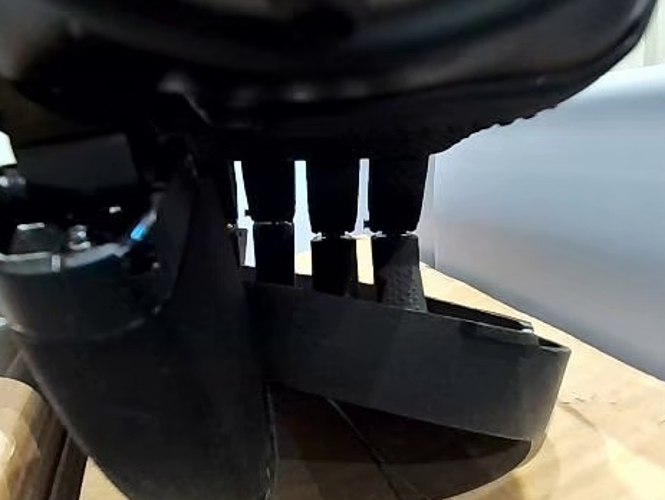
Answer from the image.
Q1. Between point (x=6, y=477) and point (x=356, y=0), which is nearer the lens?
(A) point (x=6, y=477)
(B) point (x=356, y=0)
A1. B

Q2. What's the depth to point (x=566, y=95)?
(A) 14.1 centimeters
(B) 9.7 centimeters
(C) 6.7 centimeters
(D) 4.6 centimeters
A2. C

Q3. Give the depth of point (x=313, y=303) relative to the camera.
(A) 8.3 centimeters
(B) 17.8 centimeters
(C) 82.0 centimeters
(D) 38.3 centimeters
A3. A

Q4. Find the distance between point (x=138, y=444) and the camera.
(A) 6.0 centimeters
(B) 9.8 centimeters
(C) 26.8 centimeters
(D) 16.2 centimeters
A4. A

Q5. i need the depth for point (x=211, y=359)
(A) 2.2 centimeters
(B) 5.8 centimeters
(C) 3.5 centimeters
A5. B

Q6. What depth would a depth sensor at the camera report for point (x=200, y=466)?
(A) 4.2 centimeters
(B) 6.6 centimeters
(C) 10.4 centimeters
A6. B

